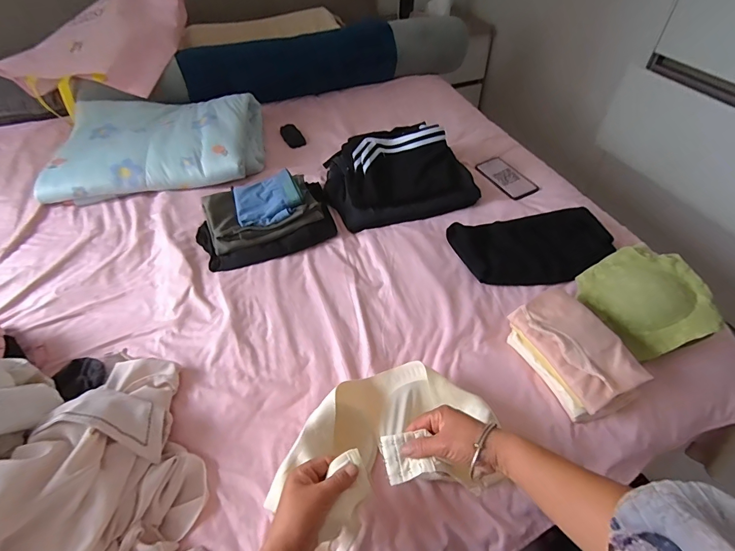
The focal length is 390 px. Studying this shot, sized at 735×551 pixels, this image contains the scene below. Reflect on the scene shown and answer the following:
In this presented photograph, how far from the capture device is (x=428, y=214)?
2.989ft

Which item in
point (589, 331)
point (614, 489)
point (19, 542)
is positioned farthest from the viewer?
point (589, 331)

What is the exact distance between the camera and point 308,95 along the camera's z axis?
4.380 ft

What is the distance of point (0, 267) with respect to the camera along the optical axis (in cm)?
83.5

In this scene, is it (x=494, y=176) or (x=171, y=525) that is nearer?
(x=171, y=525)

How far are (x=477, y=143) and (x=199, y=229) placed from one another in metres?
0.786

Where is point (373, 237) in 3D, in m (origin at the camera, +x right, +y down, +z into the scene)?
(0.014, -0.085, 0.866)

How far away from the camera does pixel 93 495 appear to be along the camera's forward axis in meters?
0.473

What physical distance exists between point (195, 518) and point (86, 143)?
960 mm

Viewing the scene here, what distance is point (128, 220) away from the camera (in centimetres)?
92.6

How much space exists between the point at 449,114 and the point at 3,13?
166.4cm

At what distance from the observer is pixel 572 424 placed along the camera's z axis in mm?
586

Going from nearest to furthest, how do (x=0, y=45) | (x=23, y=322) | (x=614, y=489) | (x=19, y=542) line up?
(x=614, y=489), (x=19, y=542), (x=23, y=322), (x=0, y=45)

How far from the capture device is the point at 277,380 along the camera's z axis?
63.5cm

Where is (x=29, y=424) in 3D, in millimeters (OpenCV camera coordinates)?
(-441, 194, 510)

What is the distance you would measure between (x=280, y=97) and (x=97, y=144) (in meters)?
0.576

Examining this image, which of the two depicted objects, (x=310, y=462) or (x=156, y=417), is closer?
(x=310, y=462)

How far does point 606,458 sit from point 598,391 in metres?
0.097

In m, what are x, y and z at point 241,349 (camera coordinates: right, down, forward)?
(-0.215, 0.127, 0.666)

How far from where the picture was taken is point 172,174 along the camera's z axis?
0.961 metres

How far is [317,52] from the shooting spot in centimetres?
129.7

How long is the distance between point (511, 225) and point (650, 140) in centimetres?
79.7

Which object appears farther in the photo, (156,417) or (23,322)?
(23,322)
